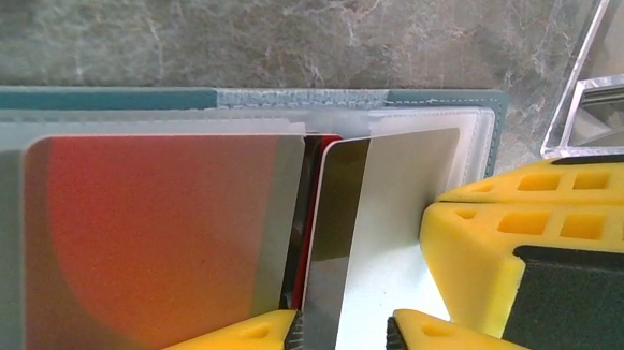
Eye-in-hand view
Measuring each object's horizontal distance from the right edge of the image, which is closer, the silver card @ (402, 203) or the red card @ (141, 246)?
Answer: the silver card
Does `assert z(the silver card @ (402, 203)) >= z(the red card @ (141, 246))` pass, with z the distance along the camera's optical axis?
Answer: yes
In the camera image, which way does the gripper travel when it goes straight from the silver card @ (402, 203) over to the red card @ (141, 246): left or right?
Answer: left
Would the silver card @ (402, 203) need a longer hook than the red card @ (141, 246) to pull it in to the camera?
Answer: yes
